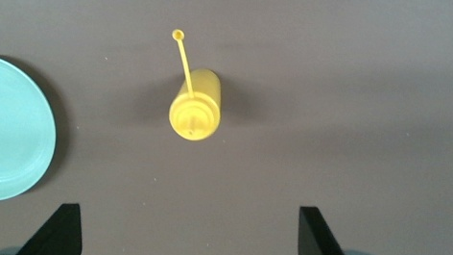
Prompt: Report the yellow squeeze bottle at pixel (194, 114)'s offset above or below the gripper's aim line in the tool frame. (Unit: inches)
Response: Up by 0.3 inches

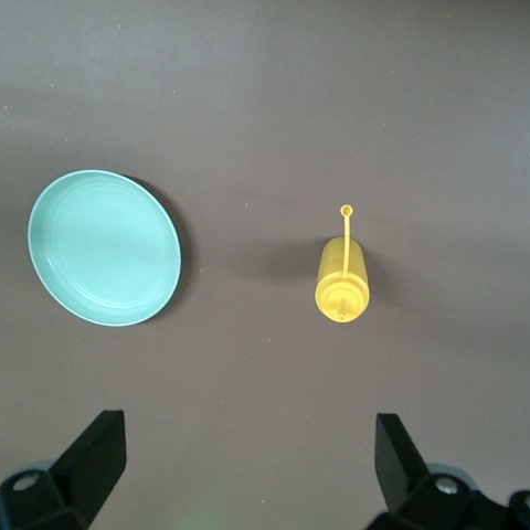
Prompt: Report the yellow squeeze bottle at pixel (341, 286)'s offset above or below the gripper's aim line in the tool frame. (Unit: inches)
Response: Up by 0.8 inches

